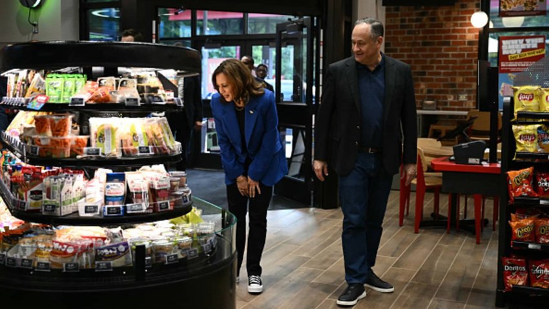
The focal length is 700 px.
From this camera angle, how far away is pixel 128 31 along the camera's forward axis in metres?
5.63

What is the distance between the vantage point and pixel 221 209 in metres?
3.45

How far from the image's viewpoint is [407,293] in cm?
455

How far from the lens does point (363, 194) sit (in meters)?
4.25

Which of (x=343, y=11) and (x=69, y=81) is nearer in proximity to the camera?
(x=69, y=81)

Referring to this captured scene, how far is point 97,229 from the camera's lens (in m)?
3.07

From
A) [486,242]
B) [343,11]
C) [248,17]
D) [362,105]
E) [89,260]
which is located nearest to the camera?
[89,260]

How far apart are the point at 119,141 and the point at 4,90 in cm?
367

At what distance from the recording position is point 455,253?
5.71m

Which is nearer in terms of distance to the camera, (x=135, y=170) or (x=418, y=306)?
(x=135, y=170)

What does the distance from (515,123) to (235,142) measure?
5.58 ft

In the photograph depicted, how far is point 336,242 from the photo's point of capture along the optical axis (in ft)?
19.6

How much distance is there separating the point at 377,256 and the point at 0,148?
3.15 metres

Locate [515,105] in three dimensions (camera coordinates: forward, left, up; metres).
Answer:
(4.17, -1.44, 0.30)

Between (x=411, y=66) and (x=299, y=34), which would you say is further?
(x=411, y=66)

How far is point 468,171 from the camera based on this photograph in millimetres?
5664

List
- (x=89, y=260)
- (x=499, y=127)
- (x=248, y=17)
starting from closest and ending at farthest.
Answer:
1. (x=89, y=260)
2. (x=499, y=127)
3. (x=248, y=17)

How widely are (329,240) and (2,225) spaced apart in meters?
3.37

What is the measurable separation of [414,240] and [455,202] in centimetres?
75

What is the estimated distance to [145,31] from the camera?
6.22m

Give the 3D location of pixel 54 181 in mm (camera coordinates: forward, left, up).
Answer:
(2891, 913, -114)

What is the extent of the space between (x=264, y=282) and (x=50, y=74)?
2278 millimetres

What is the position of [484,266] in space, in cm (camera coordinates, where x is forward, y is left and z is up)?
(530, -160, -85)
